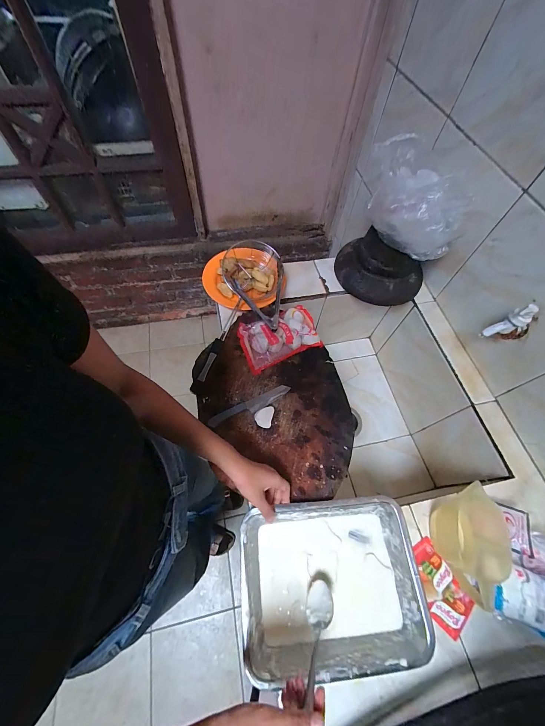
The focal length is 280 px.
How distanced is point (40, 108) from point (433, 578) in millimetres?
1464

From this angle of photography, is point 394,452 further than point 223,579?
No

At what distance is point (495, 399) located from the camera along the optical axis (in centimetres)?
64.5

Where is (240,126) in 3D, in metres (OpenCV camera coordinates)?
(-0.099, -0.742, 0.874)

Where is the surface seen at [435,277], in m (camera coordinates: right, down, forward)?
(0.434, -0.228, 0.743)

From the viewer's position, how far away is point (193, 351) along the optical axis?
149.7 centimetres

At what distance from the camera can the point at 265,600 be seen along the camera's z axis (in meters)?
0.447

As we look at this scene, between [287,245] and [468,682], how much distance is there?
1359 millimetres

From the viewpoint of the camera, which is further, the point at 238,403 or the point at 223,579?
the point at 223,579

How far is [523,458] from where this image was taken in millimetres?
578

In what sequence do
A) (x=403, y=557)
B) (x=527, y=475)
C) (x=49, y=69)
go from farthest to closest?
(x=49, y=69), (x=527, y=475), (x=403, y=557)

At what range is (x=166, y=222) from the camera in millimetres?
1134

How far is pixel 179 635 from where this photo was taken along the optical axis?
994 mm

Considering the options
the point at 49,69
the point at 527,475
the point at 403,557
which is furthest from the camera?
the point at 49,69

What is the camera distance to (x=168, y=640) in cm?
98.4

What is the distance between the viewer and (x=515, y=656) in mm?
445

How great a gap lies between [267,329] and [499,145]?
0.601 metres

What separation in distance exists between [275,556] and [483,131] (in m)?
0.924

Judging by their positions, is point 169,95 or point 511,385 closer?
point 511,385

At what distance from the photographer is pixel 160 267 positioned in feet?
4.116

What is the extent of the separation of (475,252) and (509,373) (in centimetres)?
28.7

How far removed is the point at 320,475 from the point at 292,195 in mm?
1068

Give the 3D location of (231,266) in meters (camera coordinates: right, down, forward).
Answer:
(-0.109, -0.255, 0.736)
